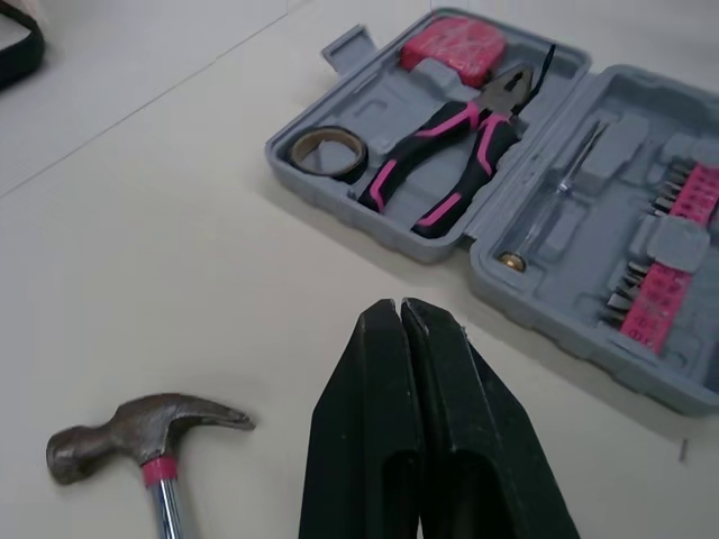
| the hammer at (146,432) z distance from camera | 17.3cm |
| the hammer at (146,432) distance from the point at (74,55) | 31.8cm |
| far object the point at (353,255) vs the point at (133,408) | The point at (353,255) |
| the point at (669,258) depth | 20.7cm |
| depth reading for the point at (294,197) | 24.9cm |
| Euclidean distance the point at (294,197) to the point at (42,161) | 16.8cm |
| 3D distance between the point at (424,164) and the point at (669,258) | 13.0cm |
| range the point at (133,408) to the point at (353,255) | 11.9cm |
